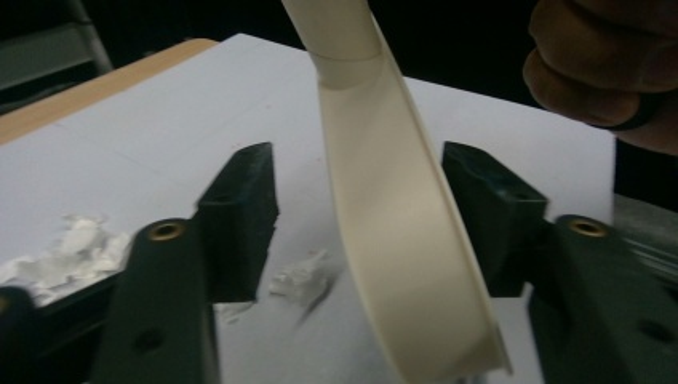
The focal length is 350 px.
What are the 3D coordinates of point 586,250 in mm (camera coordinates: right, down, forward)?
(50, 12, 70)

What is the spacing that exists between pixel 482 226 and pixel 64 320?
0.095 metres

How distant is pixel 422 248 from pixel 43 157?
14.44 inches

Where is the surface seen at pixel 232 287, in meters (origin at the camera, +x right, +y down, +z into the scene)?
(-0.026, 0.023, 0.085)

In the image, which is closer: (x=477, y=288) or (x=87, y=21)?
(x=477, y=288)

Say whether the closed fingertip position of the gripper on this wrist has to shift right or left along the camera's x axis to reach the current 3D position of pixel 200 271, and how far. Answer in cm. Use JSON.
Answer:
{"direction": "left", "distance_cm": 3.1}

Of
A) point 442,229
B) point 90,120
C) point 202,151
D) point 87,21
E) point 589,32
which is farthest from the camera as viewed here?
point 87,21

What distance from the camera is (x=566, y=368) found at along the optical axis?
0.065 metres

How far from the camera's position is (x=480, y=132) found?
13.99 inches

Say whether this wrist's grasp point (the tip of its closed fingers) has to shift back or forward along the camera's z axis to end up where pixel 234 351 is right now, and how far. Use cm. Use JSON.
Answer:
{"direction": "forward", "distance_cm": 8.3}

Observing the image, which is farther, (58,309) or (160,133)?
(160,133)

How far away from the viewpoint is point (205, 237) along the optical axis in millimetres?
80

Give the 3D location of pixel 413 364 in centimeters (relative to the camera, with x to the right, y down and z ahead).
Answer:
(1.8, 4.1, 8.2)

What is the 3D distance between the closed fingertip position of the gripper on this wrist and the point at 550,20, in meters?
0.089

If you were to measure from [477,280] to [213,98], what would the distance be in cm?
38.0

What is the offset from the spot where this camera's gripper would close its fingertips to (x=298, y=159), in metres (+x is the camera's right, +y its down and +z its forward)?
(-0.042, -0.025, 0.207)

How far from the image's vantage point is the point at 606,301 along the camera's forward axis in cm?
5.8

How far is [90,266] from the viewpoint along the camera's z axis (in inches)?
8.97

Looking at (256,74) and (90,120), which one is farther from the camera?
(256,74)

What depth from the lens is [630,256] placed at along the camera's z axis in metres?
0.068

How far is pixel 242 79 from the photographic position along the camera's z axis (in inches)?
16.82

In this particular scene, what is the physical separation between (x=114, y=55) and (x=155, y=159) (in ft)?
5.162

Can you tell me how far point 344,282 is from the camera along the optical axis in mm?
224

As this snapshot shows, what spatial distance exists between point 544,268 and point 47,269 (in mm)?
282

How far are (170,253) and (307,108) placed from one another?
1.071ft

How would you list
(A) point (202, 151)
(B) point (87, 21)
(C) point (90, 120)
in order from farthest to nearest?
(B) point (87, 21), (C) point (90, 120), (A) point (202, 151)

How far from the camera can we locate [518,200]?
0.078m
